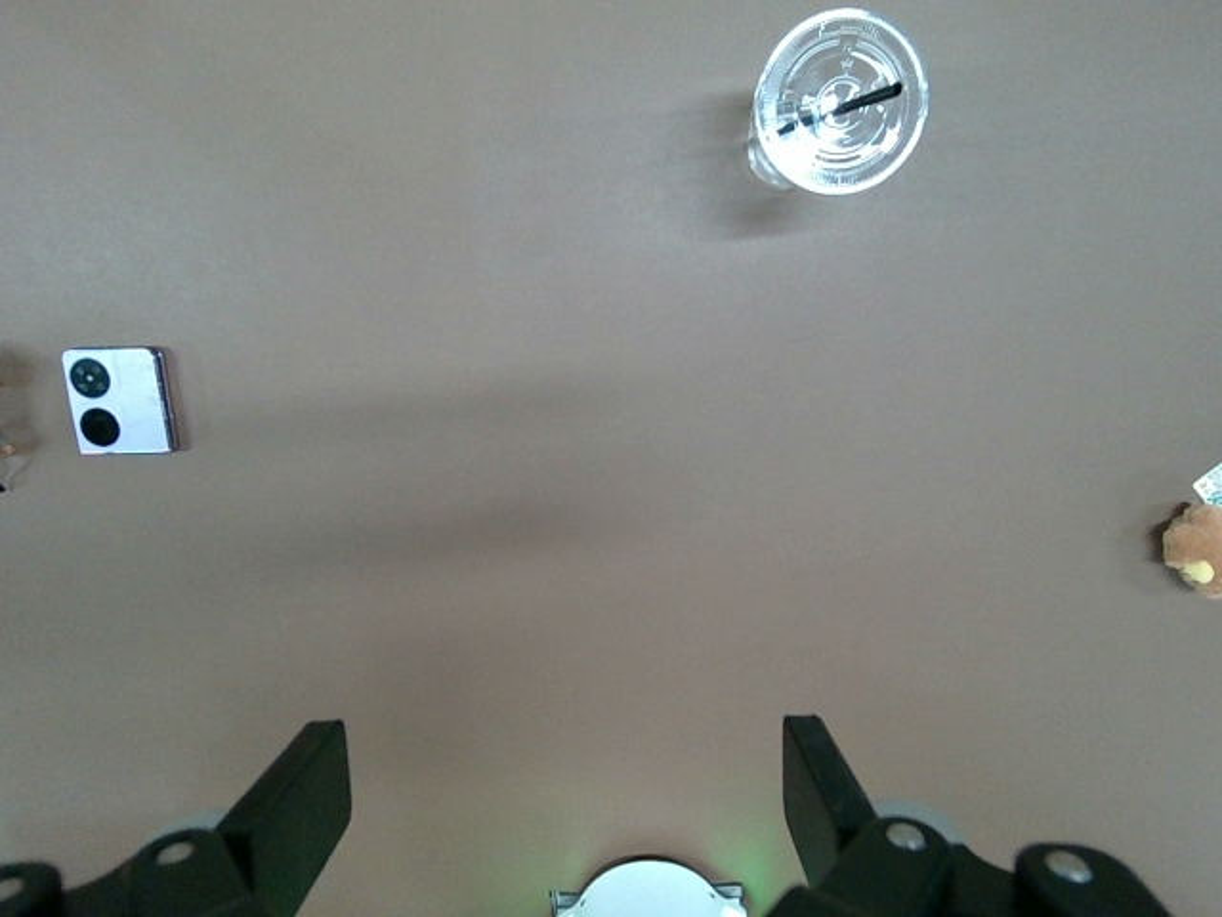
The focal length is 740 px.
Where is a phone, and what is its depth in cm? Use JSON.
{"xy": [121, 405], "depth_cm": 59.0}
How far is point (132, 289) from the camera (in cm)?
58.2
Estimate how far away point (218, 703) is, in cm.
67.1
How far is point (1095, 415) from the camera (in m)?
0.60
